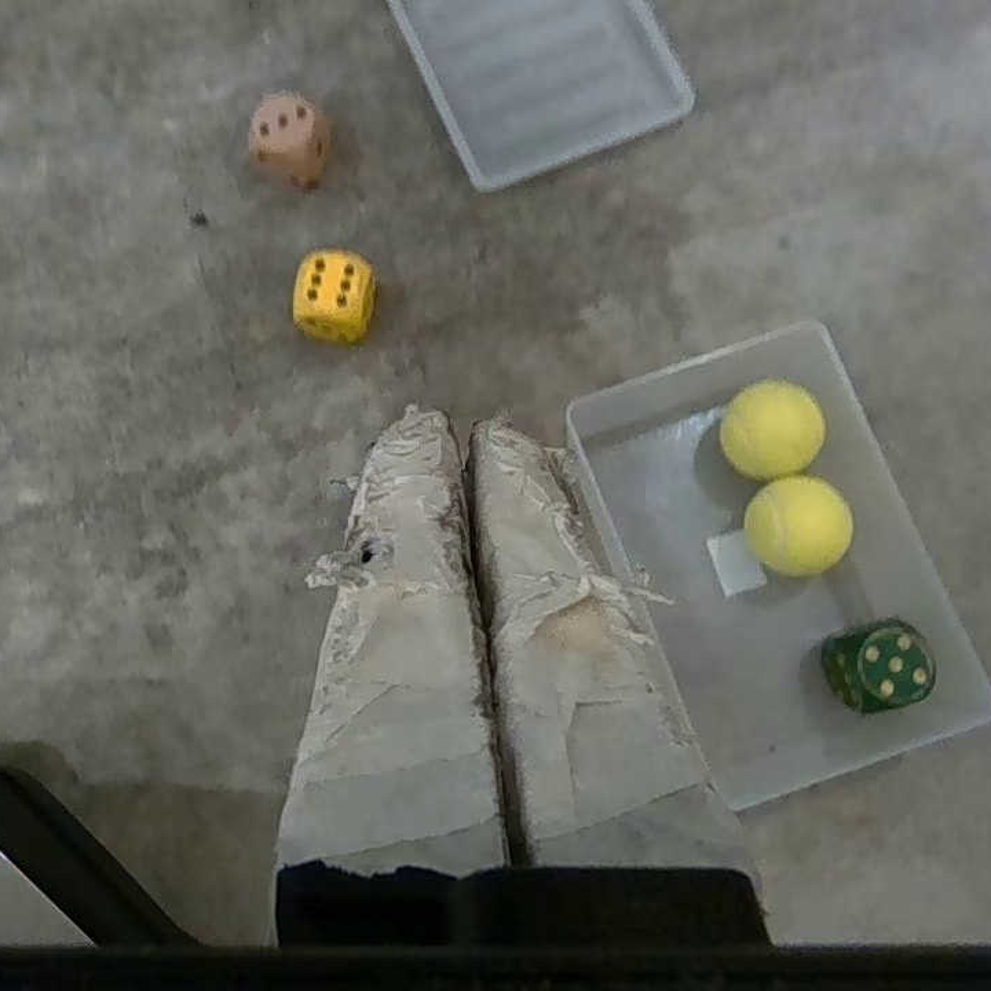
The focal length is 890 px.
Where would the fuzzy yellow-green tennis ball be in the camera's coordinate system (x right, y down, z forward)? Give x, y, z in centimetres. Answer: (25.6, -4.7, 57.9)
